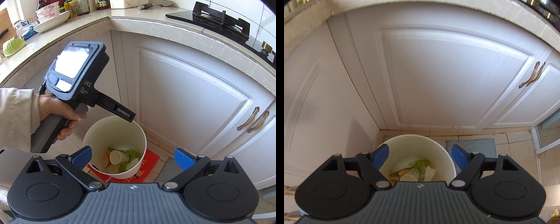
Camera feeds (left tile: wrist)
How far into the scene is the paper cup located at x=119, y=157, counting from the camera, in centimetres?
About 61 centimetres
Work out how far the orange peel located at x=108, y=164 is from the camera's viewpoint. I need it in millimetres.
About 641 millimetres
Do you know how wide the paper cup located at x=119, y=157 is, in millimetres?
About 68 millimetres
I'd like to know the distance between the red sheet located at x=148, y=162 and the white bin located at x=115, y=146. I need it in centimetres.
About 24 centimetres
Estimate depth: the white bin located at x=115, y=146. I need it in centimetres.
About 68 centimetres
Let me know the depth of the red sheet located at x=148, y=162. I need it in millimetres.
About 769 millimetres
